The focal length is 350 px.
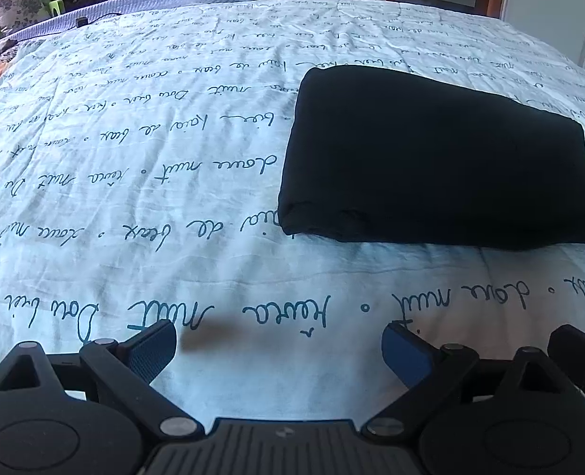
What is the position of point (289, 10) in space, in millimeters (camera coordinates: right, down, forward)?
(-3, -452, 598)

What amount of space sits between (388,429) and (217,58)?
0.463 metres

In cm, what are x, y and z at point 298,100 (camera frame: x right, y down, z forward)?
(0.6, -12.4, 30.3)

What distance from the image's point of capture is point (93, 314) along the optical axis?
0.166 meters

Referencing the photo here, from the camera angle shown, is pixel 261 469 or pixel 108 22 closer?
pixel 261 469

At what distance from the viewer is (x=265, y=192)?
9.24 inches

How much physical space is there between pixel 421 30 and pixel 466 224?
1.630 feet

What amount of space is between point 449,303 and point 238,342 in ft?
0.356

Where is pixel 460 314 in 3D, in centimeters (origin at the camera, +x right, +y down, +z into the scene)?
(8.6, 3.9, 16.4)

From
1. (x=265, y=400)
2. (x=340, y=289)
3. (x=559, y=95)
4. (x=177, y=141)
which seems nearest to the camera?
(x=265, y=400)

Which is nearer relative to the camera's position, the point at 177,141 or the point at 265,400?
the point at 265,400

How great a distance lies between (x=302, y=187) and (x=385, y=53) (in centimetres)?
33.0

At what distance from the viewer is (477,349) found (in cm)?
15.0

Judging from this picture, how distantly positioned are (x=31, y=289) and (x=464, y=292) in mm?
257

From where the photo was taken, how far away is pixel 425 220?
0.619 feet

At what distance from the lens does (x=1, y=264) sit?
19.2cm

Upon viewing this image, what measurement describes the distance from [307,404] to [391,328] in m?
0.048

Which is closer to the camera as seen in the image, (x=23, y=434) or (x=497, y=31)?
(x=23, y=434)

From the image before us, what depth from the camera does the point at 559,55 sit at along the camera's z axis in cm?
50.7

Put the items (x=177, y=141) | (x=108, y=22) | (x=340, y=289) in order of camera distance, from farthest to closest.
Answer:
(x=108, y=22)
(x=177, y=141)
(x=340, y=289)

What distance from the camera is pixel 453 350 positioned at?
0.093 meters

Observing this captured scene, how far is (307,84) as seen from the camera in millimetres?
318

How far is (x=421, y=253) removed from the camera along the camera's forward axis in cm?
19.4
